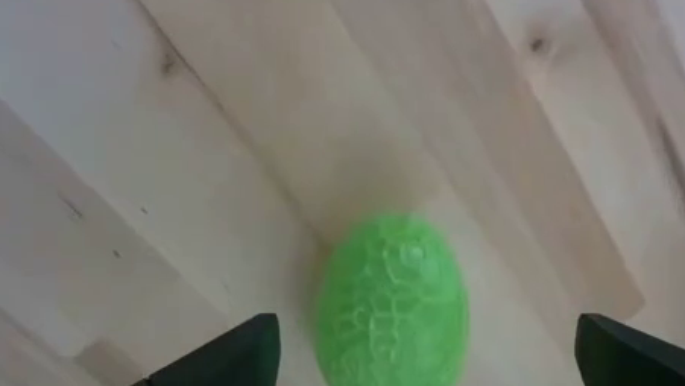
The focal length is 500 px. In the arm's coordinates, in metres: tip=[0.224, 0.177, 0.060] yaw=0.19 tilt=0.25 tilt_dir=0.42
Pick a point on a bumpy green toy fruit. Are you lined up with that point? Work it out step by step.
Bumpy green toy fruit: pixel (392, 300)
Spot straight below the gripper: (402, 280)
Error right in the image ≈ -0.003 m
Error up in the image ≈ -0.006 m
Image right, in the arm's axes = (cos(yaw), sin(yaw)) = (cos(0.19), sin(0.19)) = (0.982, 0.189)
Image up, in the arm's axes = (-sin(yaw), cos(yaw)) = (-0.189, 0.982)
Move = error right × image right + error up × image up = -0.003 × (0.982, 0.189) + (-0.006) × (-0.189, 0.982) = (-0.002, -0.006) m
Target = tip + move = (0.224, 0.177) + (-0.002, -0.006) = (0.222, 0.171) m
Length of the move = √((-0.002)² + (-0.006)²) = 0.006 m
Lined up (within 0.02 m)? 0.006 < 0.02, so yes
